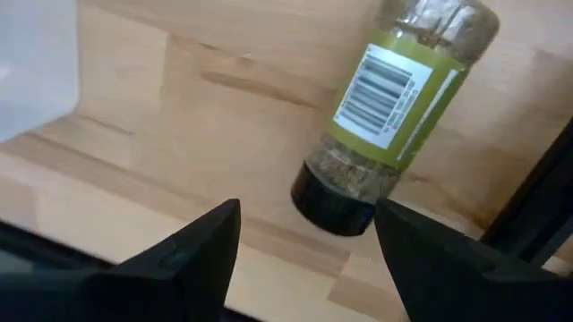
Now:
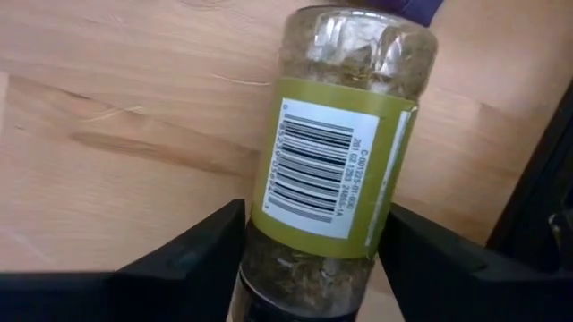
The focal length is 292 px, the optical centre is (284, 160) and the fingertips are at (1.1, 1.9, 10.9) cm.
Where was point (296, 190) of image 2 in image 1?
[361, 109]
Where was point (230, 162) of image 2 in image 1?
[312, 97]
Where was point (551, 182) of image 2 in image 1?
out of view
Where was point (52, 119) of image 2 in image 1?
[191, 63]
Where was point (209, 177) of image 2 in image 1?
[296, 108]
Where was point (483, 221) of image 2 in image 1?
[524, 157]
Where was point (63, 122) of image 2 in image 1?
[198, 65]
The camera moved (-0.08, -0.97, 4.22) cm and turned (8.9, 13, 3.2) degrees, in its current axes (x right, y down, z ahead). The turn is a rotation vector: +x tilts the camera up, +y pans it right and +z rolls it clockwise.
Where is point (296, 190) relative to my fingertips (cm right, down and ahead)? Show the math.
In image 1: (361, 109)
Lens distortion: small
Without the rotation = (361, 109) rotated by (-8.9, -13, -3.2) degrees = (291, 154)
Parallax in y = 154 − 190 = -36 px
Pixels from centre = 154 − 160 = -6 px
Depth = (focal length × move down − pixels from centre × move ahead) ÷ parallax = (292 × (-0.97) − (-6) × 4.22) ÷ (-36) = (-283.24 − (-25.32)) ÷ (-36) = -257.92 ÷ (-36) = 7.2 cm
Right of the camera = (x − centre x) × depth ÷ focal length = (296 − 284) × 7.2 ÷ 292 = 0.3 cm
Down from the camera = (y − centre y) × depth ÷ focal length = (190 − 160) × 7.2 ÷ 292 = 0.7 cm
From the fingertips = (right, down, depth) − fingertips = (0.3, 0.7, 7.2) − (1.1, 1.9, 10.9) = (-0.8, -1.2, -3.7) cm
If I closed now, would that point be between the fingertips? no
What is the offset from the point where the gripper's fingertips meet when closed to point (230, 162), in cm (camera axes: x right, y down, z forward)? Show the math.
In image 1: (312, 97)
Lens distortion: small
Without the rotation = (312, 97) rotated by (-8.9, -13, -3.2) degrees = (243, 144)
Parallax in y = 144 − 162 = -18 px
Pixels from centre = 144 − 160 = -16 px
Depth = (focal length × move down − pixels from centre × move ahead) ÷ parallax = (292 × (-0.97) − (-16) × 4.22) ÷ (-18) = (-283.24 − (-67.52)) ÷ (-18) = -215.72 ÷ (-18) = 12.0 cm
Right of the camera = (x − centre x) × depth ÷ focal length = (230 − 284) × 12.0 ÷ 292 = -2.2 cm
Down from the camera = (y − centre y) × depth ÷ focal length = (162 − 160) × 12.0 ÷ 292 = 0.1 cm
From the fingertips = (right, down, depth) − fingertips = (-2.2, 0.1, 12.0) − (1.1, 1.9, 10.9) = (-3.3, -1.8, 1.1) cm
If I closed now, would that point be between the fingertips? no
